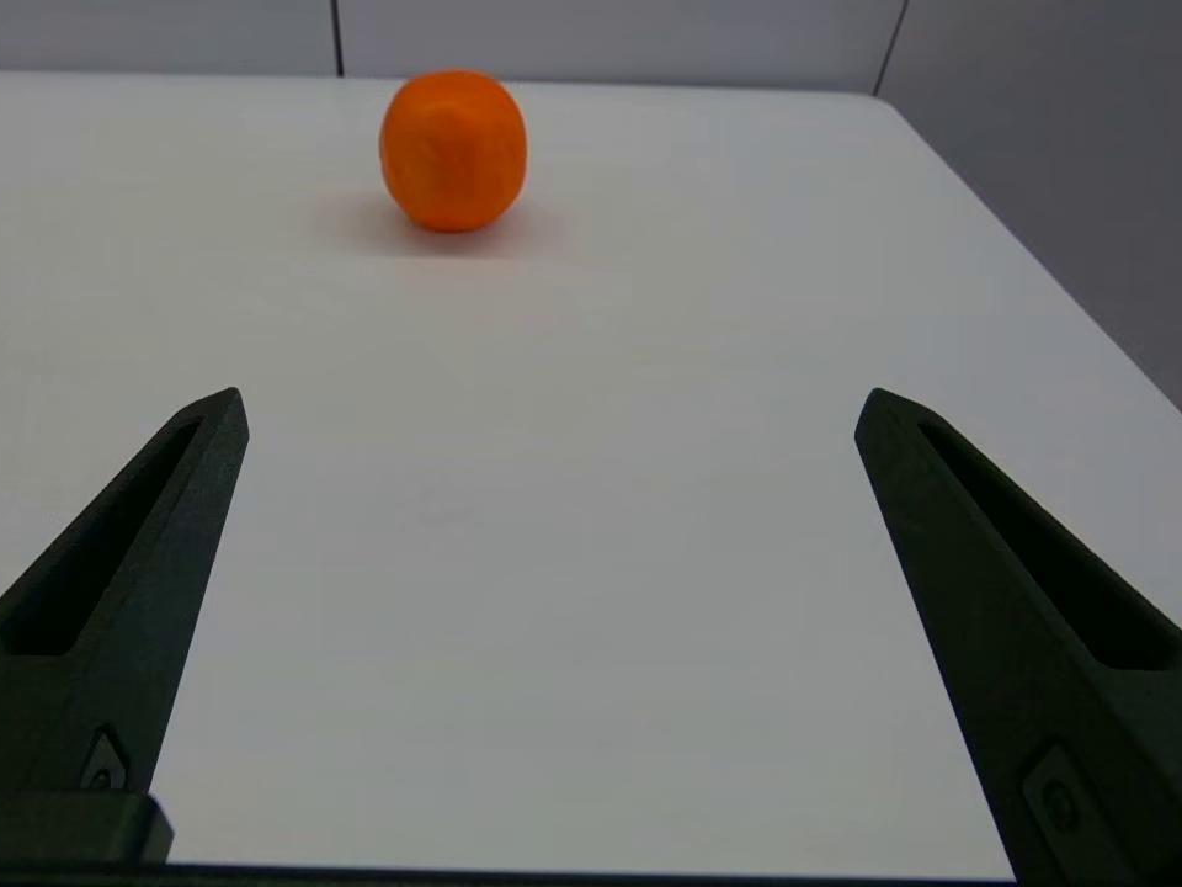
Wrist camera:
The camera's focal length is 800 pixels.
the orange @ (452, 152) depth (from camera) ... 36.6 centimeters
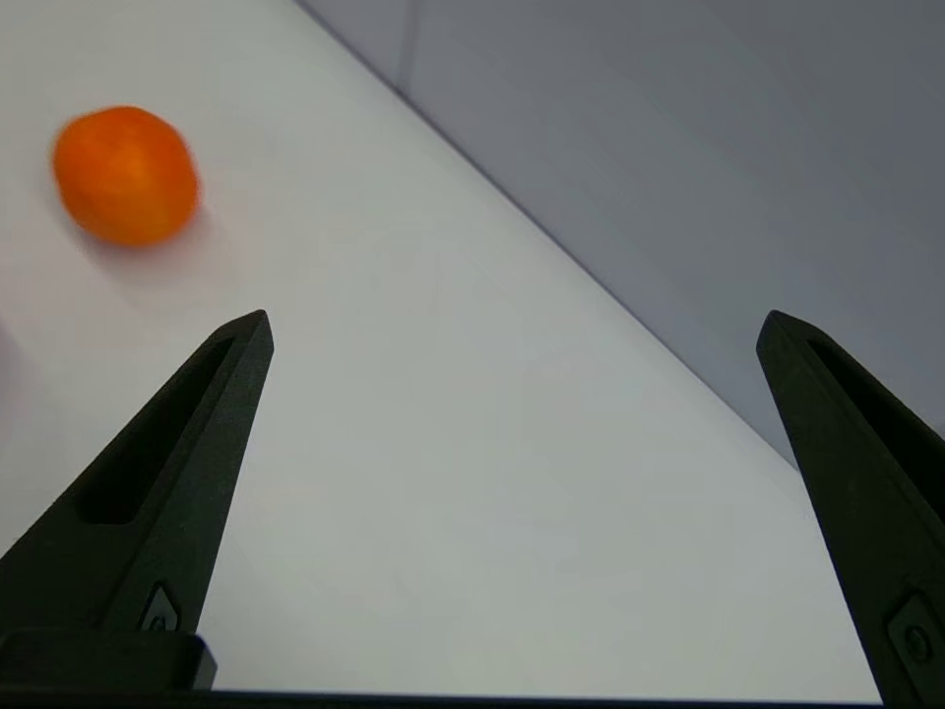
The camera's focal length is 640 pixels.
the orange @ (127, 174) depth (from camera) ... 34.7 centimeters
